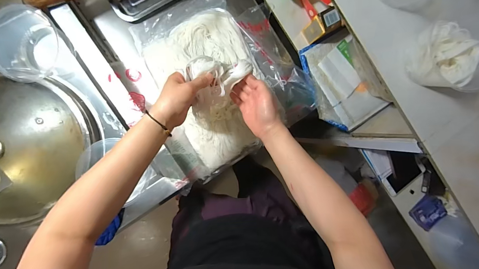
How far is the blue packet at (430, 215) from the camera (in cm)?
72.0
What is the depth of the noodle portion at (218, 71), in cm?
43.0
